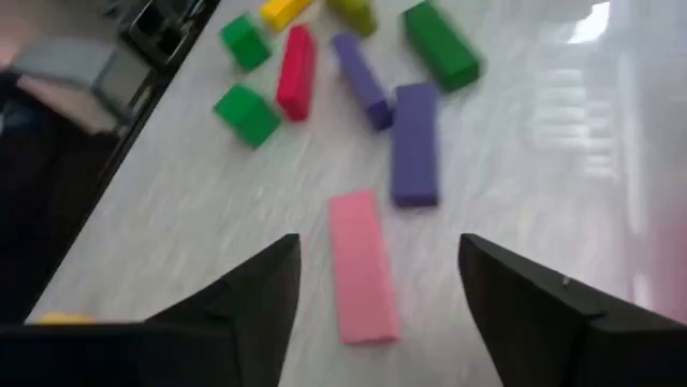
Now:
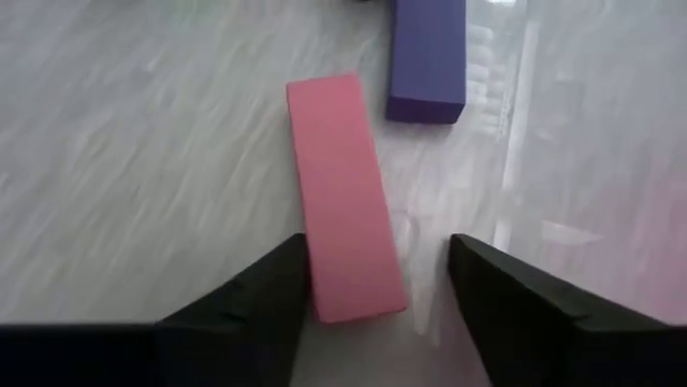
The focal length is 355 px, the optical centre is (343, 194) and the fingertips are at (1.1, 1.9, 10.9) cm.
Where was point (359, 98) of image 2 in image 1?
[371, 203]
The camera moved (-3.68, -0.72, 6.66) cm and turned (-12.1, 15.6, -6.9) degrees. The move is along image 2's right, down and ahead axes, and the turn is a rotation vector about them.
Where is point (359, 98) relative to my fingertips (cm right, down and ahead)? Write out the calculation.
In image 1: (371, 203)
Lens distortion: small
Without the rotation = (371, 203) rotated by (12.1, -15.6, 6.9) degrees = (276, 124)
Parallax in x = 276 − 359 = -83 px
Pixels from centre = 276 − 343 = -67 px
Depth = (focal length × move right − pixels from centre × move ahead) ÷ parallax = (355 × (-3.68) − (-67) × 6.66) ÷ (-83) = (-1306.4 − (-446.22)) ÷ (-83) = -860.18 ÷ (-83) = 10.4 cm
Right of the camera = (x − centre x) × depth ÷ focal length = (359 − 343) × 10.4 ÷ 355 = 0.5 cm
Down from the camera = (y − centre y) × depth ÷ focal length = (98 − 194) × 10.4 ÷ 355 = -2.8 cm
Offset = (right, down, depth) − fingertips = (0.5, -2.8, 10.4) − (1.1, 1.9, 10.9) = (-0.6, -4.7, -0.5) cm
Between the fingers? no
